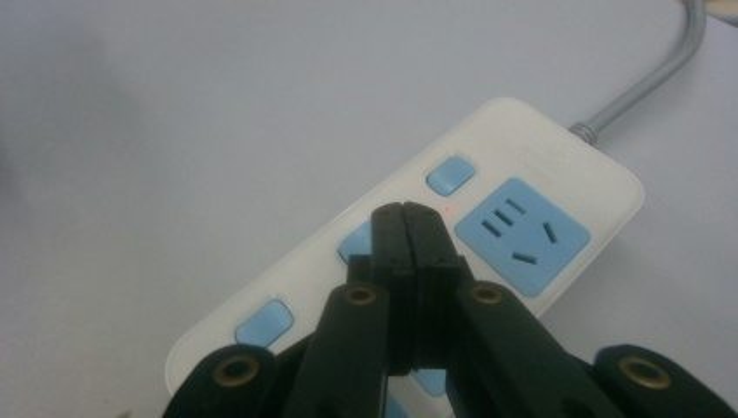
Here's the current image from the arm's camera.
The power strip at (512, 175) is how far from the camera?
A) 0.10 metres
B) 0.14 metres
B
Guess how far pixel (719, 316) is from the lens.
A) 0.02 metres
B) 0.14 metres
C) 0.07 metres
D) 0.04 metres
B
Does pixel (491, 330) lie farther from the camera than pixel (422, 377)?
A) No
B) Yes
A
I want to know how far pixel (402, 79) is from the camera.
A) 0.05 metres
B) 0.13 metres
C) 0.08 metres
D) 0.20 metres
D
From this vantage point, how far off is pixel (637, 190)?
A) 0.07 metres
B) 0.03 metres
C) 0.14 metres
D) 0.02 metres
C
